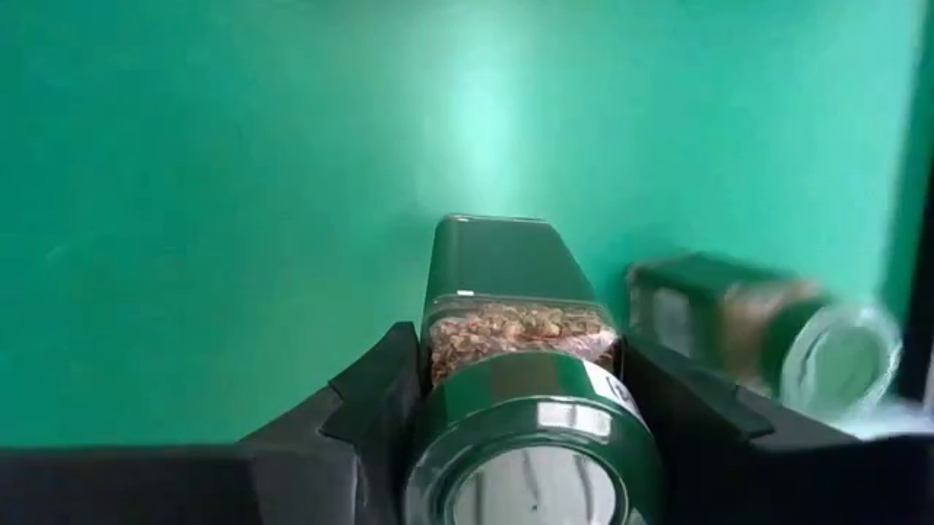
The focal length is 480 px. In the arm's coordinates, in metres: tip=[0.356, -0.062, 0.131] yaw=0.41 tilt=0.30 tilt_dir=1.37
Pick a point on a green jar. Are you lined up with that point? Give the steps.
Green jar: at (514, 371)
Going straight down, the gripper lands at: (520, 346)
Gap right in the image ≈ -0.009 m
Gap up in the image ≈ 0.005 m (measured parallel to the ground, though from here the point appears below the landing spot)
Image right, in the arm's axes = (cos(yaw), sin(yaw)) = (cos(0.41), sin(0.41)) = (0.917, 0.399)
Image up, in the arm's axes = (-sin(yaw), cos(yaw)) = (-0.399, 0.917)
Move = gap right × image right + gap up × image up = -0.009 × (0.917, 0.399) + 0.005 × (-0.399, 0.917) = (-0.010, 0.001) m
New position = tip + move = (0.356, -0.062) + (-0.010, 0.001) = (0.346, -0.061) m
Length of the move = √((-0.010)² + 0.001²) = 0.010 m
Lined up (within 0.02 m)? 0.010 < 0.02, so yes
